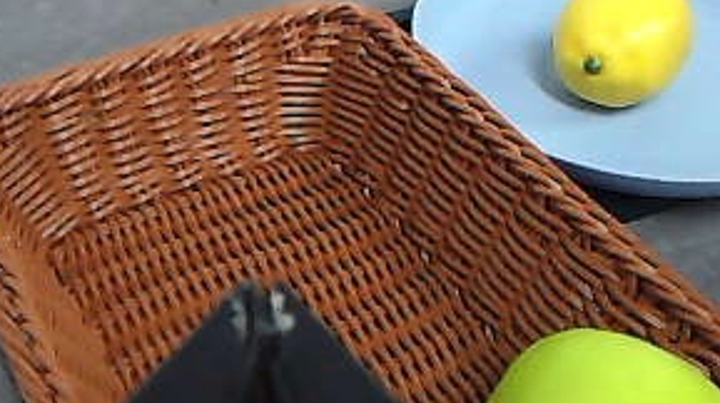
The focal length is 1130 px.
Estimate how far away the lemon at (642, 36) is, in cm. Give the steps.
Physical span: about 5.7 cm
Opposite edges: (554, 36), (691, 36)
Apparent span = 691 - 554 = 137 px
Distance = focal length * physical span / apparent span = 1130 * 5.7 / 137 = 47.0 cm
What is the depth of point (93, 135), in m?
0.443
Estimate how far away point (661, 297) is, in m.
0.351
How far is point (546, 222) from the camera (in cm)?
38.6
